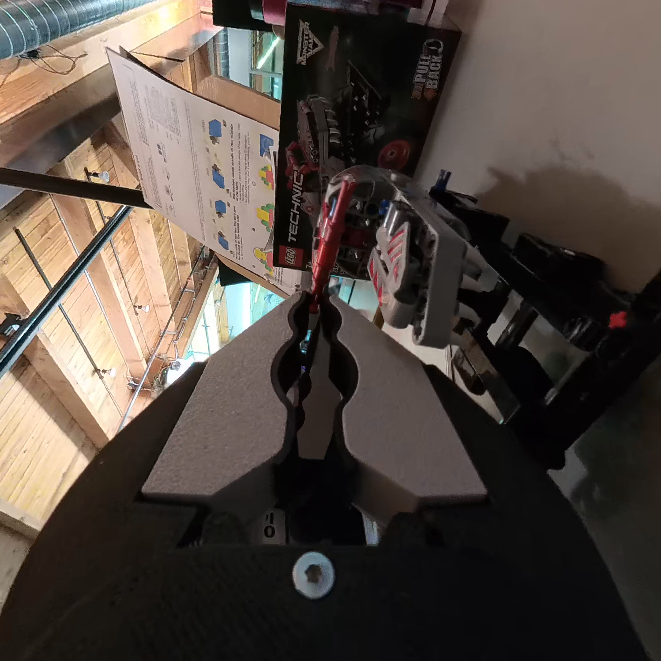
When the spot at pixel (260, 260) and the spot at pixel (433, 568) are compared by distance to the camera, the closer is the spot at pixel (433, 568).
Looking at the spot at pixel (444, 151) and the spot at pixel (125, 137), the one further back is the spot at pixel (125, 137).
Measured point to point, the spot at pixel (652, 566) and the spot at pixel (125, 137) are 554 cm apart.
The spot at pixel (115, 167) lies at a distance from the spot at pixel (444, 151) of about 547 cm.
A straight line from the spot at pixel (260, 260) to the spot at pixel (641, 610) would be 64 cm long.
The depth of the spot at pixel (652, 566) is 9 cm.
